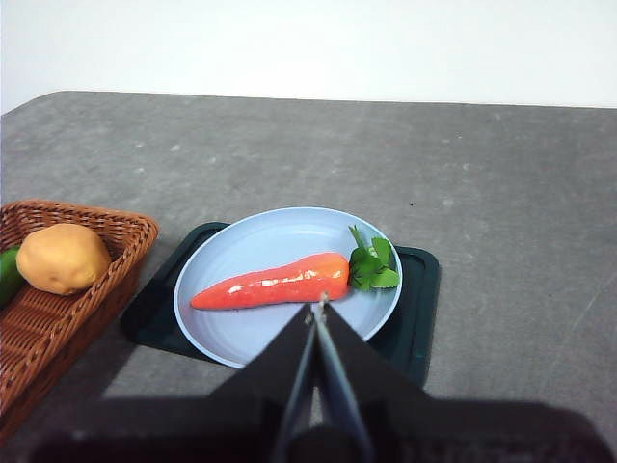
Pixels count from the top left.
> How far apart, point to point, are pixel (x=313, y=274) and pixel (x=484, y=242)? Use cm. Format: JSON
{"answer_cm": 19.0}
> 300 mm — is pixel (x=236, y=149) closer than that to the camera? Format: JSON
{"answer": false}
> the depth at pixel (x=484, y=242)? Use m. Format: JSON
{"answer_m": 0.440}
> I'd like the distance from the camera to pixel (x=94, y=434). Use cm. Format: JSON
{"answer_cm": 5.2}
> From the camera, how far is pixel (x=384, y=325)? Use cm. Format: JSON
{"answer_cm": 36.4}
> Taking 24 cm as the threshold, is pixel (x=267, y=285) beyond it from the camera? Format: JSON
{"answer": true}
